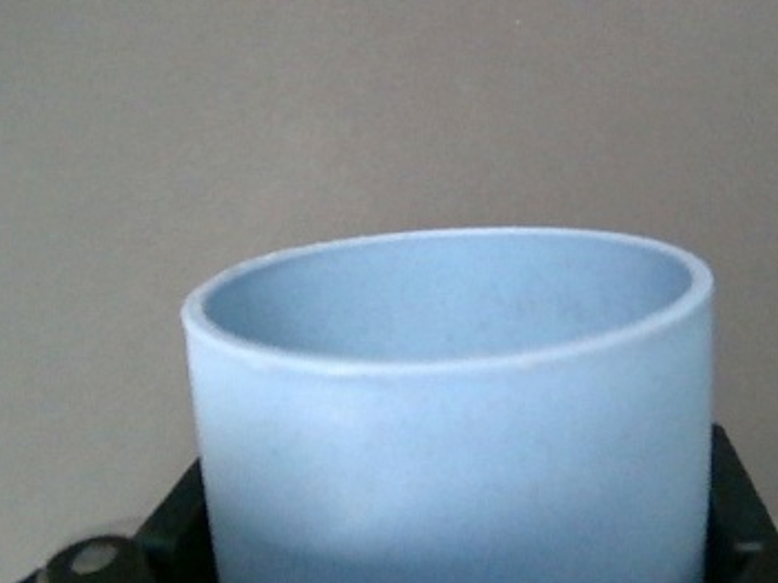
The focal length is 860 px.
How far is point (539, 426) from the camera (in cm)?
9.5
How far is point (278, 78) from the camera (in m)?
0.422
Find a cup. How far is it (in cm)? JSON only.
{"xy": [455, 422], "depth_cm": 9.3}
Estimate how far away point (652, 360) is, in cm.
10.3
